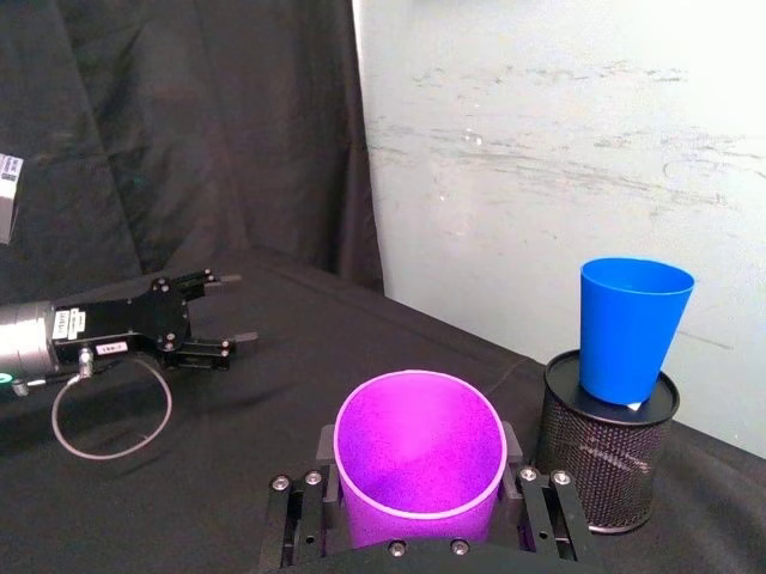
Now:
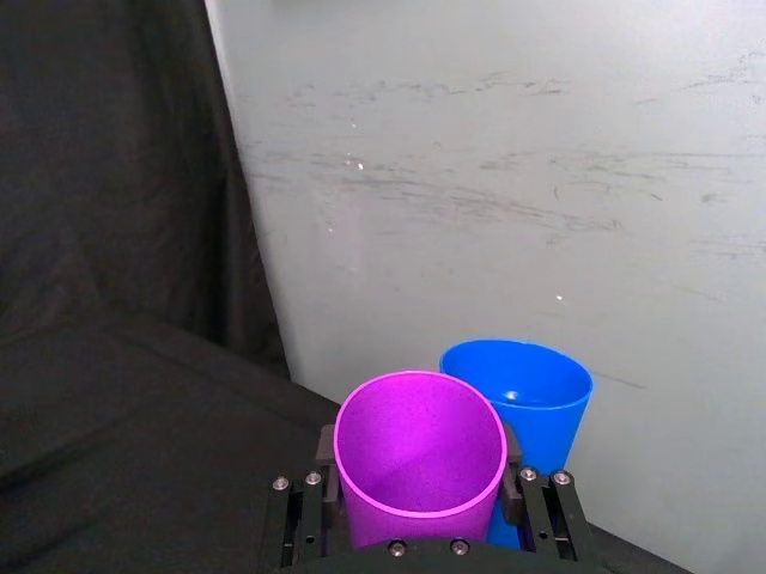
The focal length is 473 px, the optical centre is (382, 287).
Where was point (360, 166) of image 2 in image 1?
[479, 142]
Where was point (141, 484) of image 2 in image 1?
[320, 368]
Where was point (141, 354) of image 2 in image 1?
[293, 285]
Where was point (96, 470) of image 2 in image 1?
[283, 356]
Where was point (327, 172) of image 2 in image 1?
[446, 146]
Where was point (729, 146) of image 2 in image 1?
out of view
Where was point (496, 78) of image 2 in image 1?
[619, 66]
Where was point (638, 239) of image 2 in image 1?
[740, 213]
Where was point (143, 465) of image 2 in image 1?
[317, 356]
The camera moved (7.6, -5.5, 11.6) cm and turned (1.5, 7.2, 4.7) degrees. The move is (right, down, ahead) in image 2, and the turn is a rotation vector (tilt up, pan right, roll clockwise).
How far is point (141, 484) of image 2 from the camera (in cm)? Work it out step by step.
Match in image 1: (320, 368)
Lens distortion: small
Without the rotation = (320, 368) rotated by (-1.5, -7.2, -4.7) degrees = (265, 390)
Shift in x = 265 - 141 = 124 px
Pixels from centre = 265 - 382 = -117 px
Depth = (focal length × move right - pixels from centre × move ahead) / shift = (473 × 7.6 - (-117) × 11.6) / 124 = (3594.8 - (-1357.2)) / 124 = 4952 / 124 = 39.9 cm
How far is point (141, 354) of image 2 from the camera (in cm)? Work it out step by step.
Match in image 1: (293, 285)
Lens distortion: small
Without the rotation = (293, 285) rotated by (-1.5, -7.2, -4.7) degrees = (230, 308)
Shift in x = 230 - 141 = 89 px
Pixels from centre = 230 - 382 = -152 px
Depth = (focal length × move right - pixels from centre × move ahead) / shift = (473 × 7.6 - (-152) × 11.6) / 89 = (3594.8 - (-1763.2)) / 89 = 5358 / 89 = 60.2 cm
